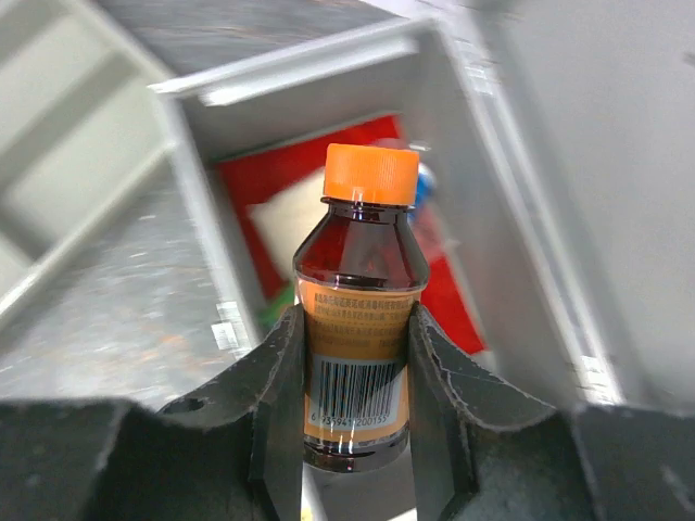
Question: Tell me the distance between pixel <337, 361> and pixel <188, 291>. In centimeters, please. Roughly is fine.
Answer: About 23 centimeters.

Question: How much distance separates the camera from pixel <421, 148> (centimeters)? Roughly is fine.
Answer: Close to 34 centimeters.

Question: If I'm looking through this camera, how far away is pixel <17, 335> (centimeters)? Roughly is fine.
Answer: Estimated at 32 centimeters.

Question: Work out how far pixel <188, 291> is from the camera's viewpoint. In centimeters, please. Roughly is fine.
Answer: 34 centimeters, roughly.

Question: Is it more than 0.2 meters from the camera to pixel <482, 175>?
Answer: yes

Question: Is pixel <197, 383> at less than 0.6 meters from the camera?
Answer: yes

